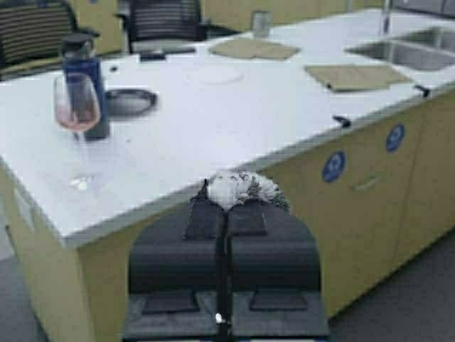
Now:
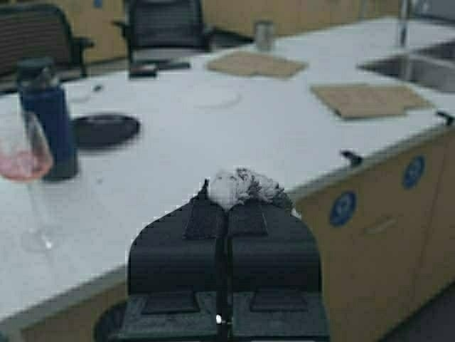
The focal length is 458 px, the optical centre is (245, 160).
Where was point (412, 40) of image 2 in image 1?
[394, 29]
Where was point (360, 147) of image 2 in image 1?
[348, 113]
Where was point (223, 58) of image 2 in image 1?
[224, 44]
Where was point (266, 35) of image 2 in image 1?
[262, 23]
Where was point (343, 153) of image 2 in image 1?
[333, 117]
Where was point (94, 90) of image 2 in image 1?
[111, 70]
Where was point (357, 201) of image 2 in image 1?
[346, 161]
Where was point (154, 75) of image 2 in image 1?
[164, 58]
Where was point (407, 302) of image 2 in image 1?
[392, 261]
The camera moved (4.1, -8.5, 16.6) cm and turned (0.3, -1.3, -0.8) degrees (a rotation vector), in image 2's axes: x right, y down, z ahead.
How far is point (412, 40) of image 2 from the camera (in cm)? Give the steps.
Match in image 1: (394, 29)
Lens distortion: small
Corrected for the turn = (394, 29) rotated by (-0.3, 1.3, 0.8) degrees = (407, 33)
Parallax in y = 33 − 40 = -7 px, too small to triangulate
Estimated depth ≈ 194.9 cm
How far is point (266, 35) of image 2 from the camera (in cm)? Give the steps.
Match in image 1: (262, 23)
Lens distortion: small
Corrected for the turn = (262, 23) rotated by (-0.3, 1.3, 0.8) degrees = (274, 26)
Parallax in y = 26 − 35 = -9 px, too small to triangulate
Estimated depth ≈ 171.7 cm
